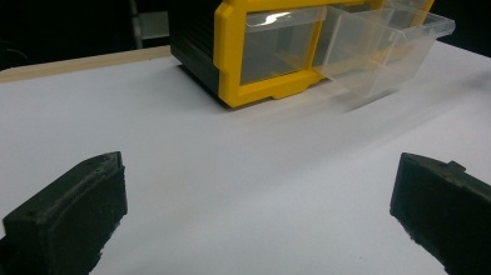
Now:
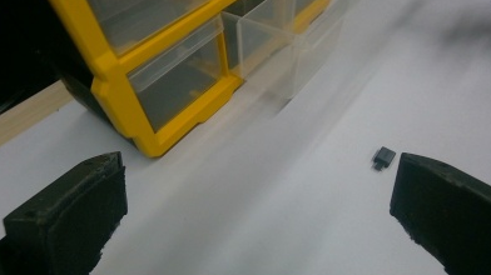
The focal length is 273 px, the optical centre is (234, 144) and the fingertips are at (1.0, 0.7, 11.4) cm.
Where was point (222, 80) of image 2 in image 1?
[302, 71]
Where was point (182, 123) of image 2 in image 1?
[261, 88]
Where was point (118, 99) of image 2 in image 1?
[233, 25]
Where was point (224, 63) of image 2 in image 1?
[309, 60]
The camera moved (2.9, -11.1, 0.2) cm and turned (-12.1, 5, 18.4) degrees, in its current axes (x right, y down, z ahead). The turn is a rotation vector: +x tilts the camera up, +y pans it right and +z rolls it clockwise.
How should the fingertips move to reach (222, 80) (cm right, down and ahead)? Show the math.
In image 1: (302, 71)
Lens distortion: small
Without the rotation = (302, 71) rotated by (12.1, -5, -18.4) degrees = (245, -9)
Shift in y = -9 - 80 = -89 px
Pixels from centre = -9 - 144 = -153 px
Depth = (focal length * move down - pixels from centre * move ahead) / shift = (273 * (-11.1) - (-153) * 0.2) / (-89) = (-3030.3 - (-30.6)) / (-89) = -2999.7 / (-89) = 33.7 cm
Right of the camera = (x - centre x) * depth / focal length = (222 - 234) * 33.7 / 273 = -1.5 cm
Down from the camera = (y - centre y) * depth / focal length = (80 - 144) * 33.7 / 273 = -7.9 cm
Offset = (right, down, depth) - fingertips = (-1.5, -7.9, 33.7) - (1.0, 0.7, 11.4) = (-2.5, -8.6, 22.3) cm
Between the fingers? no
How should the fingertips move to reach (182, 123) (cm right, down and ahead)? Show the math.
In image 1: (261, 88)
Lens distortion: small
Without the rotation = (261, 88) rotated by (12.1, -5, -18.4) degrees = (208, 23)
Shift in y = 23 - 123 = -100 px
Pixels from centre = 23 - 144 = -121 px
Depth = (focal length * move down - pixels from centre * move ahead) / shift = (273 * (-11.1) - (-121) * 0.2) / (-100) = (-3030.3 - (-24.2)) / (-100) = -3006.1 / (-100) = 30.1 cm
Right of the camera = (x - centre x) * depth / focal length = (182 - 234) * 30.1 / 273 = -5.7 cm
Down from the camera = (y - centre y) * depth / focal length = (123 - 144) * 30.1 / 273 = -2.3 cm
Offset = (right, down, depth) - fingertips = (-5.7, -2.3, 30.1) - (1.0, 0.7, 11.4) = (-6.7, -3.0, 18.7) cm
Between the fingers? no
